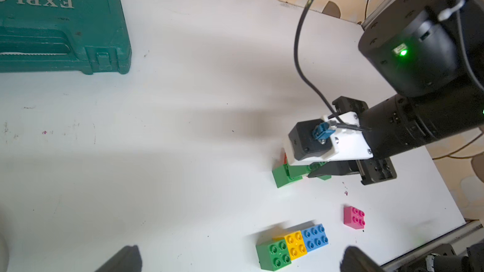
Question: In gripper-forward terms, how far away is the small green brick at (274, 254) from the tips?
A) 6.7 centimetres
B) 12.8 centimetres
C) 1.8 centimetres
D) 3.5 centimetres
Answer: B

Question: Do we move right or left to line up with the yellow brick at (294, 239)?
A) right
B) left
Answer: A

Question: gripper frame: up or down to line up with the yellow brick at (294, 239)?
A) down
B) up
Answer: A

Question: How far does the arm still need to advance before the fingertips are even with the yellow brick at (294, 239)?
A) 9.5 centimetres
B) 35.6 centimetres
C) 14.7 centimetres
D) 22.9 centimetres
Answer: C

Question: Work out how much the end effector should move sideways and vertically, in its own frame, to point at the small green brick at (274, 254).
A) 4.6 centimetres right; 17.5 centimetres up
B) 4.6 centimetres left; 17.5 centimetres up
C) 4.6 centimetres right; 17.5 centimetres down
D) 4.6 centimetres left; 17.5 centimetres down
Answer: C

